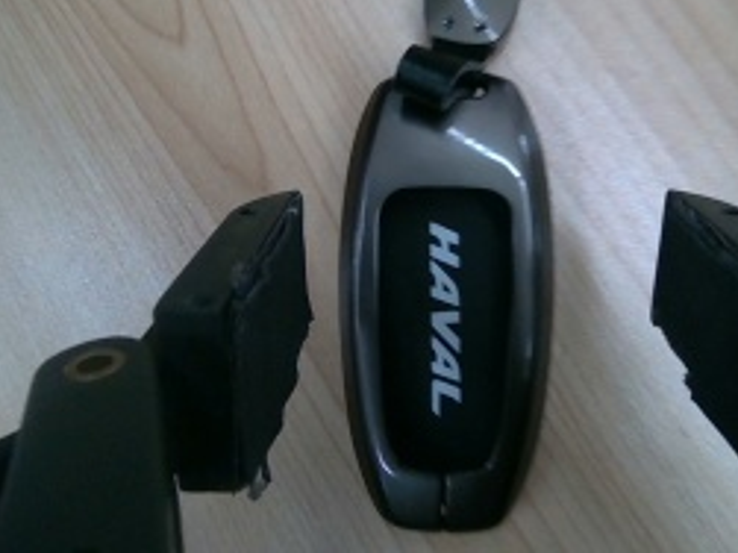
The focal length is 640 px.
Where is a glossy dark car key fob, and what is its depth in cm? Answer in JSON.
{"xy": [445, 260], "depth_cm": 12.0}
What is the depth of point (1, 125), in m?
0.147
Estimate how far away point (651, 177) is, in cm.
13.8
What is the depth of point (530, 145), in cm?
12.3
